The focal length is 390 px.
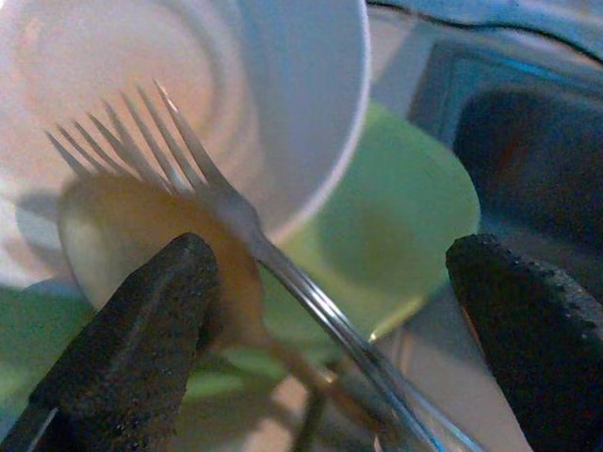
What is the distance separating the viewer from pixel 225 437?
111mm

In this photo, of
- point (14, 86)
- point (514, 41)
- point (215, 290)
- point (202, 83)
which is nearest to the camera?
point (215, 290)

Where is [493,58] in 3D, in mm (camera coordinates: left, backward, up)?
(-174, -347, 155)

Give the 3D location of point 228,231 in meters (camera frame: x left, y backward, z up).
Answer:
(0.021, -0.110, -0.001)

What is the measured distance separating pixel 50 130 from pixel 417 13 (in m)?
0.378

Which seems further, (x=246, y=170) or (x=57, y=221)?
(x=246, y=170)

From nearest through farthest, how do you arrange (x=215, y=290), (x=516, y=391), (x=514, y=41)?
(x=516, y=391) → (x=215, y=290) → (x=514, y=41)

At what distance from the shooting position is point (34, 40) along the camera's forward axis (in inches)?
5.36

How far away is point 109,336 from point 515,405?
0.254ft

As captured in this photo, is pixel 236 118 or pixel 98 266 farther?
pixel 236 118

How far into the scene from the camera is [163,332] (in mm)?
72

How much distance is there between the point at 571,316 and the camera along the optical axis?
0.207ft

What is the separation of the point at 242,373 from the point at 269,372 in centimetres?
1.2

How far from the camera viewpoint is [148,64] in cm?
15.5

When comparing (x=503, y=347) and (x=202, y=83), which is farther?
(x=202, y=83)

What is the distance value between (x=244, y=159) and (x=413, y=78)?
20.5 cm

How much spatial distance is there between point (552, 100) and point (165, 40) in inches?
12.74

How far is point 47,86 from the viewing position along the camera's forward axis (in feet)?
0.455

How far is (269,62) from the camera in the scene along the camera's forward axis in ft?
0.526

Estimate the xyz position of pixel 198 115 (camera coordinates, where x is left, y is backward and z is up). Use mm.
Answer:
(43, -156, 46)

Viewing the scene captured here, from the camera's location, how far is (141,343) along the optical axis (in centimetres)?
6.5

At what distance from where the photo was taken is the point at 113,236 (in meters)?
0.112
